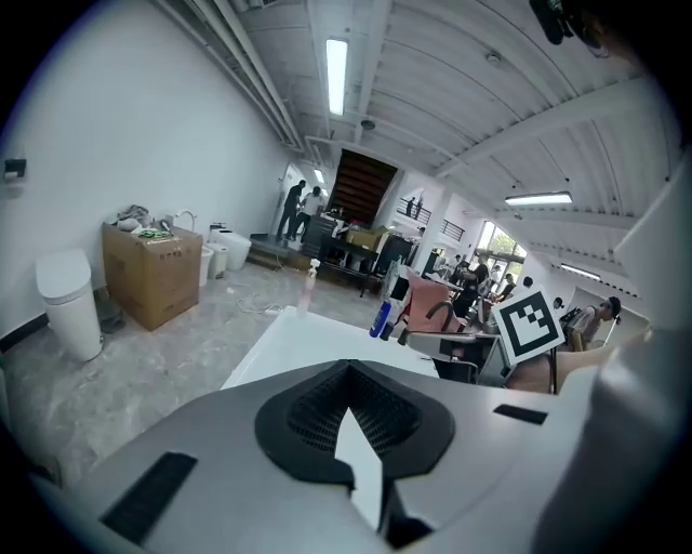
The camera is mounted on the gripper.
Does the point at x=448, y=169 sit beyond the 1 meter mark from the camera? yes
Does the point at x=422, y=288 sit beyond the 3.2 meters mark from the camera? no
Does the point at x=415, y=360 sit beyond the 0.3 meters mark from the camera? yes
